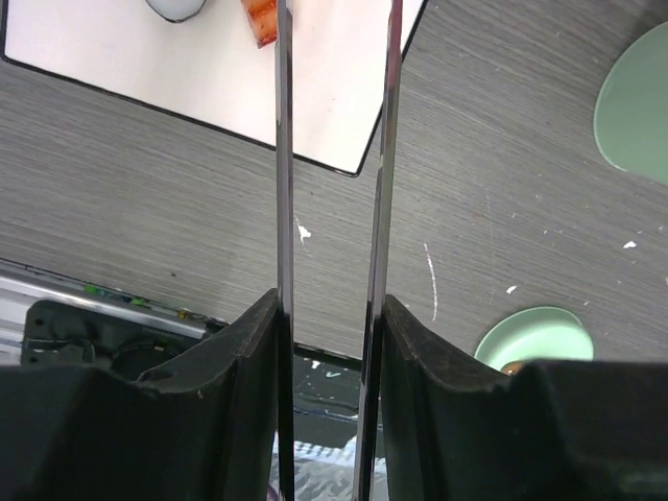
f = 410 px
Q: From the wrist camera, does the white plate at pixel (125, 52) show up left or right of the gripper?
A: left
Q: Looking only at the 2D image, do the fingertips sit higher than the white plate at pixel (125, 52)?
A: no
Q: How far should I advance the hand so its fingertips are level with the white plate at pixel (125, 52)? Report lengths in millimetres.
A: 152
